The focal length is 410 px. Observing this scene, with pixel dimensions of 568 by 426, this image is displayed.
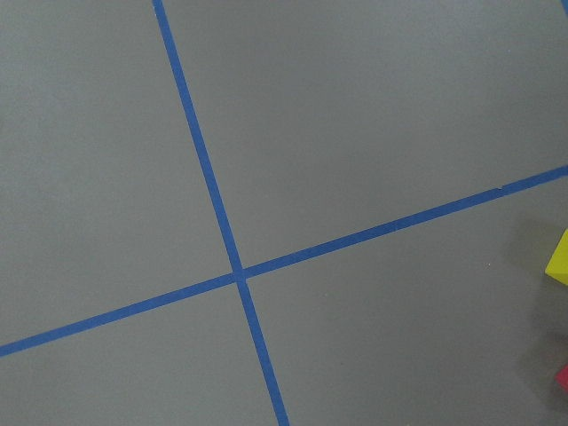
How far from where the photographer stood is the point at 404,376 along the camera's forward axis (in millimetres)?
390

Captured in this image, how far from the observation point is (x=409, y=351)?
392 mm

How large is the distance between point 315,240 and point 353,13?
237 mm

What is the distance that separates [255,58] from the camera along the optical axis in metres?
0.424

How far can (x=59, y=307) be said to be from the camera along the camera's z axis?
16.08 inches

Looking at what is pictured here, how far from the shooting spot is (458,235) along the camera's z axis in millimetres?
399

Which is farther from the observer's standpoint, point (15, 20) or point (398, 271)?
point (15, 20)

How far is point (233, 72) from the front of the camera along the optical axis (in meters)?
0.423

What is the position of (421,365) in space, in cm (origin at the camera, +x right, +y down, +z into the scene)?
(13.0, 14.3, 39.0)

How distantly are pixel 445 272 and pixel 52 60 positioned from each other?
0.456m

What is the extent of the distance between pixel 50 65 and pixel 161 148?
0.152 metres

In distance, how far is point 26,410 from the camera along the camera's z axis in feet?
1.315

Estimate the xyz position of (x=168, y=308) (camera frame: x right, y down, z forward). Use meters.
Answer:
(-0.114, 0.092, 0.404)

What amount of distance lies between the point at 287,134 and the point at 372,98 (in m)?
0.093

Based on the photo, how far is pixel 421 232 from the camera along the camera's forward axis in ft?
1.316

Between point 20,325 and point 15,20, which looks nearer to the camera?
point 20,325

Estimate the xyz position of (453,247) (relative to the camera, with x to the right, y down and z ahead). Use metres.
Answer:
(0.164, 0.031, 0.399)

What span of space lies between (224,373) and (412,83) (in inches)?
13.43

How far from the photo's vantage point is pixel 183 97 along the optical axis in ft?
1.387

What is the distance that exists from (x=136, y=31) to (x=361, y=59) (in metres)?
0.237
